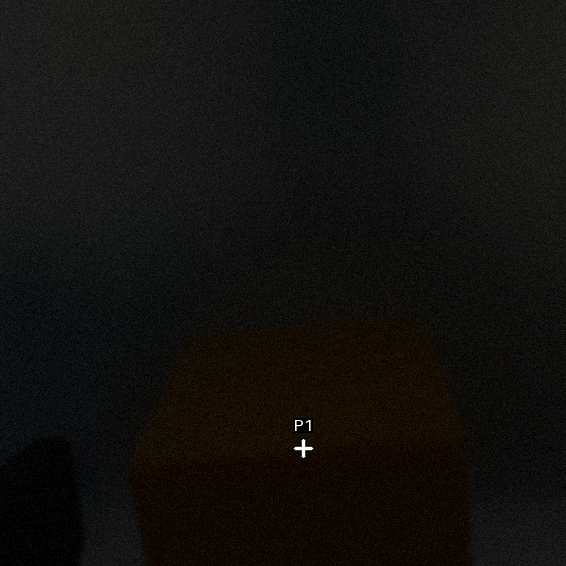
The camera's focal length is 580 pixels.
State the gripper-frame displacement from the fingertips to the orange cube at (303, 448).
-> 0.008 meters to the left / 0.017 meters up / 0.017 meters back.
